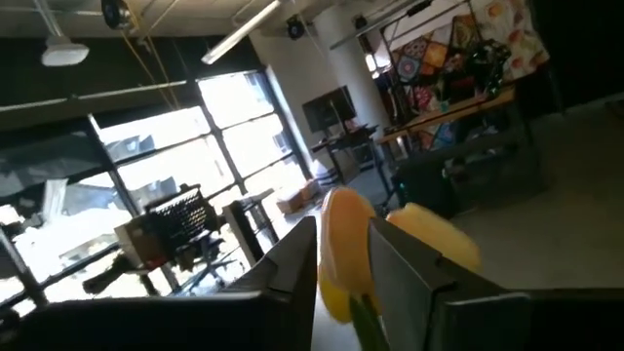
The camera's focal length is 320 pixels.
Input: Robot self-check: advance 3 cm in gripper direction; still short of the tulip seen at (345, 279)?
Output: no
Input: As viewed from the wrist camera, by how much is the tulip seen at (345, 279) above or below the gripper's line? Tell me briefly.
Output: Offset is 3.3 cm down.
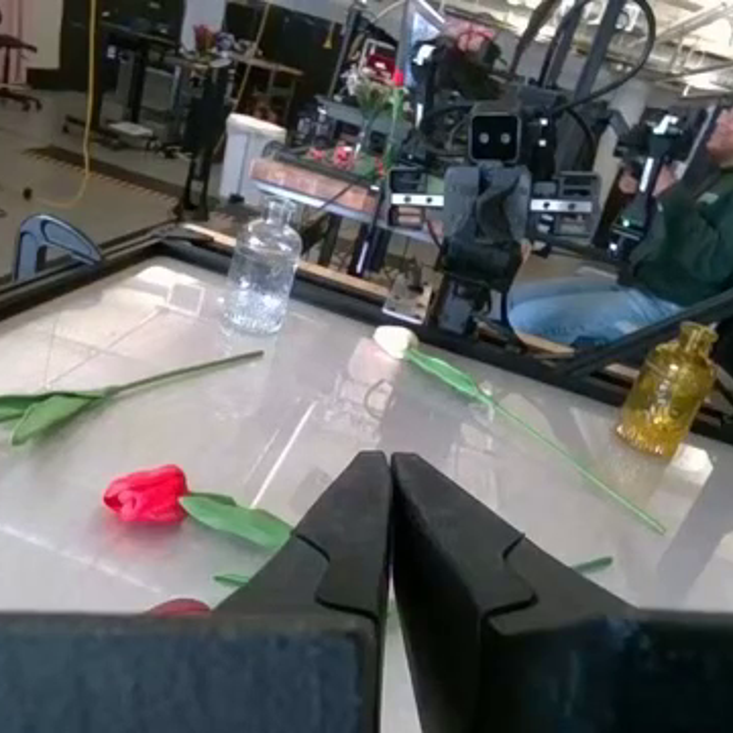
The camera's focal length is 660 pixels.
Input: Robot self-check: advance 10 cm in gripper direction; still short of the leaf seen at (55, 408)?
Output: yes
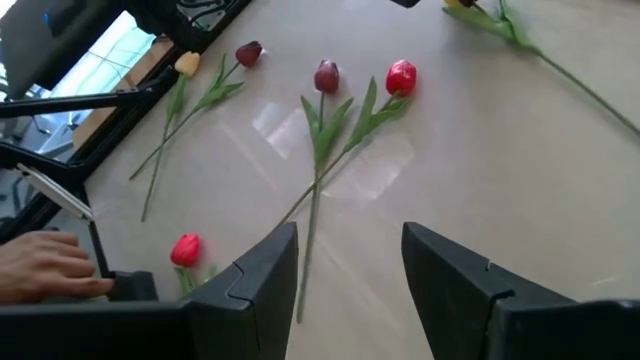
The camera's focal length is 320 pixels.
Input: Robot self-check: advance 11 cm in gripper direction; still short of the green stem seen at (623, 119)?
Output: yes
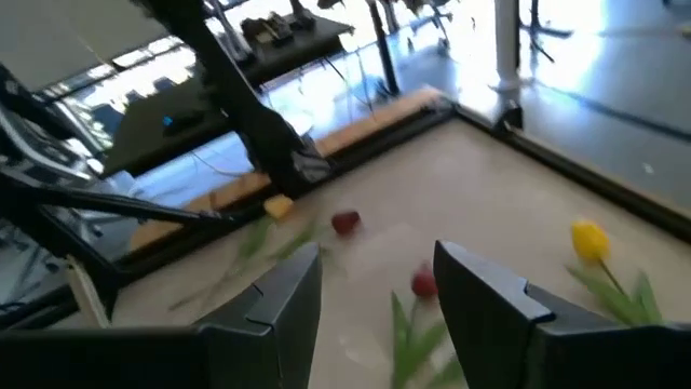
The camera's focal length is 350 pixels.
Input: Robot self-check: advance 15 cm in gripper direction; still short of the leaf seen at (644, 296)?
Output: yes
